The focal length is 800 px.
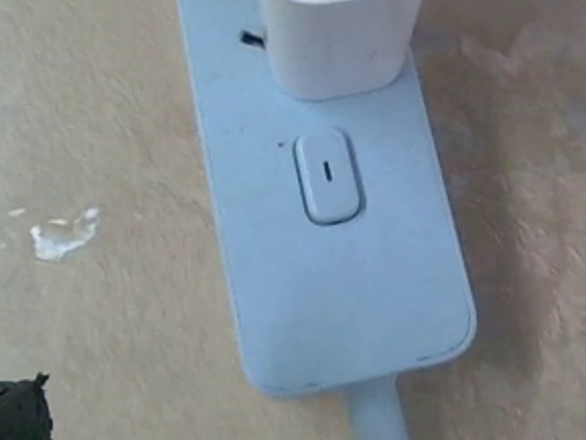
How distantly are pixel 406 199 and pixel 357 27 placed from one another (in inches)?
1.53

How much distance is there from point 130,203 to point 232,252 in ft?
0.134

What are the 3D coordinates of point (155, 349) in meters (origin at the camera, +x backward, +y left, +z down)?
(-0.173, 0.028, 0.027)

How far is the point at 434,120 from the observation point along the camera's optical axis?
0.181 metres

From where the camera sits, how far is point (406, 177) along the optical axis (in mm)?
149

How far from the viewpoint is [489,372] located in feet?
0.555

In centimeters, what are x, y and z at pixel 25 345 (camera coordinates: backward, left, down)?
(-17.4, 5.4, 2.5)

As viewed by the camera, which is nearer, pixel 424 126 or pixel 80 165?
pixel 424 126

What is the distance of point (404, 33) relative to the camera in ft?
0.427

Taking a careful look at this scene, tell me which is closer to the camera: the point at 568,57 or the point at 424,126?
the point at 424,126

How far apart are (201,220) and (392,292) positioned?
52mm

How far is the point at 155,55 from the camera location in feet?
0.610

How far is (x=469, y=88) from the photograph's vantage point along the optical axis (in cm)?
18.2

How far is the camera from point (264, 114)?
0.500 ft

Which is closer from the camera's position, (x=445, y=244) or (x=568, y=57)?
(x=445, y=244)

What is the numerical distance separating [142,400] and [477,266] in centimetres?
7.5

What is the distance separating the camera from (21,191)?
0.181 meters

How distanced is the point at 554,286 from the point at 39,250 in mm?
111

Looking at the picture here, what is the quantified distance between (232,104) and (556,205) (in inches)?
3.03

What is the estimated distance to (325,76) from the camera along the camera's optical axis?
141 millimetres

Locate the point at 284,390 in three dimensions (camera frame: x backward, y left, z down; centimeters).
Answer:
(-14.3, 0.1, 3.0)
